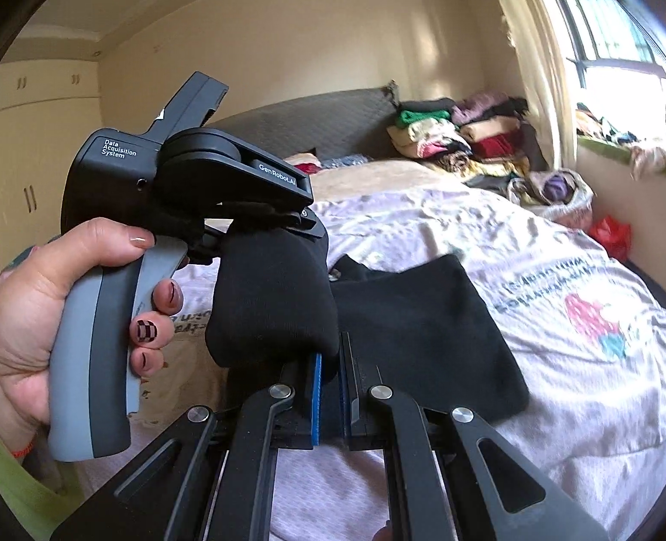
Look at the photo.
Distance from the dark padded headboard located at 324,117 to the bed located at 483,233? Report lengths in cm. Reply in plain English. A string stretched from the bed located at 483,233 to the dark padded headboard located at 324,117 would measure 176.6 centimetres.
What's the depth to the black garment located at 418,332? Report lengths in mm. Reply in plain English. From the viewpoint of this photo, the black garment located at 418,332 is 219 millimetres away.
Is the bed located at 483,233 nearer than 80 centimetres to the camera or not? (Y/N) Y
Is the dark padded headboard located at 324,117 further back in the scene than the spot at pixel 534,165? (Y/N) Y
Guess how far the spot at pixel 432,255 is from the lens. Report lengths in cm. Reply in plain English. Measured from the camera, the spot at pixel 432,255 is 38.1 centimetres away.
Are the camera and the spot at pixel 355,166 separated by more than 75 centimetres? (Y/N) Y
